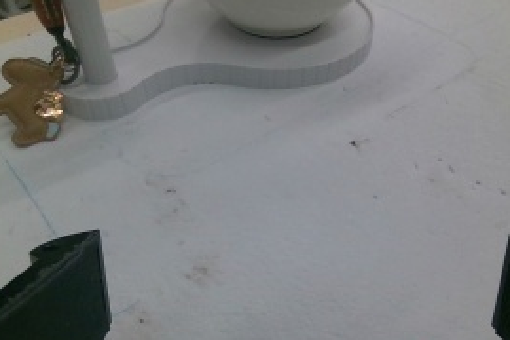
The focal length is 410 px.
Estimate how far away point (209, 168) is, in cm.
23.6
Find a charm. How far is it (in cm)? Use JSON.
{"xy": [31, 103], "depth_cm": 24.4}
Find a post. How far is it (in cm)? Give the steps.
Position in the image: (91, 40)
Opposite edges: (74, 43), (107, 35)
Span in pixels = sqrt((107 - 74)^2 + (43 - 35)^2) = 34 px
True span ≈ 2.0 cm
Depth = focal length * true span / span in pixels = 410 * 2.0 / 34 = 24.1 cm
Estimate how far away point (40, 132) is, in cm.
24.3
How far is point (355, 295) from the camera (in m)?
0.189
